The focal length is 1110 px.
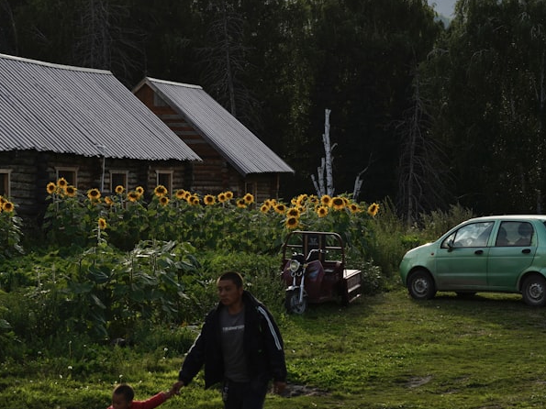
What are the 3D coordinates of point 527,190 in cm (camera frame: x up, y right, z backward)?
(67, 1194, -5162)

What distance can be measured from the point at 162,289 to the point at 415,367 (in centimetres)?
356

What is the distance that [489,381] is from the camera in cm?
1201

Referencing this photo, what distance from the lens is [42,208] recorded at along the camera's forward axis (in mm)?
30730

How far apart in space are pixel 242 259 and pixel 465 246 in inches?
157

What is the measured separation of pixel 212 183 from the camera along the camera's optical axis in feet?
138

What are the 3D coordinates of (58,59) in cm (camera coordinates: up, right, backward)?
(774, -1142, -6001)

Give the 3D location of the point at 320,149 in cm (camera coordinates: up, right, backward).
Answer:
(317, 272, -6333)

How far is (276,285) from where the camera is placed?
57.5ft

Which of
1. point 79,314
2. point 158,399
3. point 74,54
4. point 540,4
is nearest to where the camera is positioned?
point 158,399

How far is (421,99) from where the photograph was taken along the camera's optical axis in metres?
59.0

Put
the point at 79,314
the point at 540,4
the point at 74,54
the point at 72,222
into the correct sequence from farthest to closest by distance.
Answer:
the point at 74,54, the point at 540,4, the point at 72,222, the point at 79,314

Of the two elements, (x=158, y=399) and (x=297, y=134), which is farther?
(x=297, y=134)

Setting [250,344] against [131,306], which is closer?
[250,344]

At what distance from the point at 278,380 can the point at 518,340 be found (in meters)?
7.63

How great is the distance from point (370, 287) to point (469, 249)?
8.19ft

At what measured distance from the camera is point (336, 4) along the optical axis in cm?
6184

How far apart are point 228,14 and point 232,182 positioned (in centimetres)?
2061

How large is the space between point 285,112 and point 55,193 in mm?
39367

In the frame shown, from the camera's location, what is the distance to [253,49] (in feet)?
202

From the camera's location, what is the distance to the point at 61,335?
13.5 meters

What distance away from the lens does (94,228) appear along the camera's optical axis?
2286 cm
